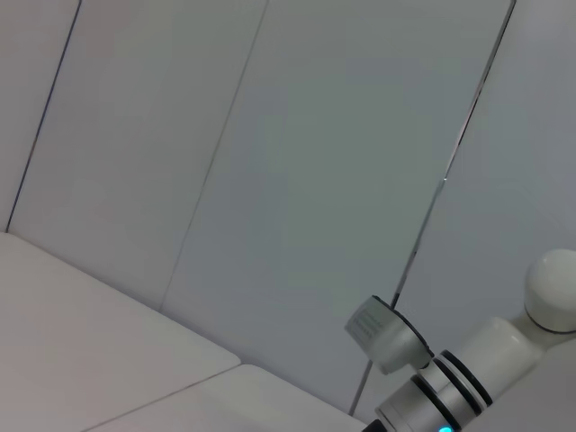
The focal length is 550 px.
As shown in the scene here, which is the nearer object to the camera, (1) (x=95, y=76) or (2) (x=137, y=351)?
(2) (x=137, y=351)

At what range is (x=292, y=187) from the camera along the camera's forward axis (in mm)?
907

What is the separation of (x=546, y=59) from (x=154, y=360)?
69.5 cm

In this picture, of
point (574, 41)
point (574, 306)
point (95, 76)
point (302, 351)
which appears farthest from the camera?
point (95, 76)

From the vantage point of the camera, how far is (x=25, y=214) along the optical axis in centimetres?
111.0

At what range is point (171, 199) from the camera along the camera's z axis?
3.262 ft

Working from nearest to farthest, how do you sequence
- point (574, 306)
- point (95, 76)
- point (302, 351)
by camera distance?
point (574, 306) < point (302, 351) < point (95, 76)

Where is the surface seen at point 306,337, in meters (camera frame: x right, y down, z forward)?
(0.040, 0.191, 0.886)

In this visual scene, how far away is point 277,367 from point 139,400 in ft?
0.946

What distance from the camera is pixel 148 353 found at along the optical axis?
0.803m

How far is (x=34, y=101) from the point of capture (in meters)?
1.067

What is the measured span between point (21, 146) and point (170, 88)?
0.327 m

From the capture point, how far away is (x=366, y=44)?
87.1 cm

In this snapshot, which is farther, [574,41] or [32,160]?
[32,160]

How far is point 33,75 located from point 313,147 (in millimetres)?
561

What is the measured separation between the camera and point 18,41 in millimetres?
989

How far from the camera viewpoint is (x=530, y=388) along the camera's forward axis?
0.761 meters

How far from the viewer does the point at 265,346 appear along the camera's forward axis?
912 mm

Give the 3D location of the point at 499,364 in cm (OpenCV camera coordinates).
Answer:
(18.2, 12.1, 46.1)

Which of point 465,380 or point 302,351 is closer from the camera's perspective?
point 465,380

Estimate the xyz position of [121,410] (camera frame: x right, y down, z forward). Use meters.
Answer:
(-0.183, 0.218, 0.629)

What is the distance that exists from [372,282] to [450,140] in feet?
0.795

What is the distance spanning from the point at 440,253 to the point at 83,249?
26.15 inches
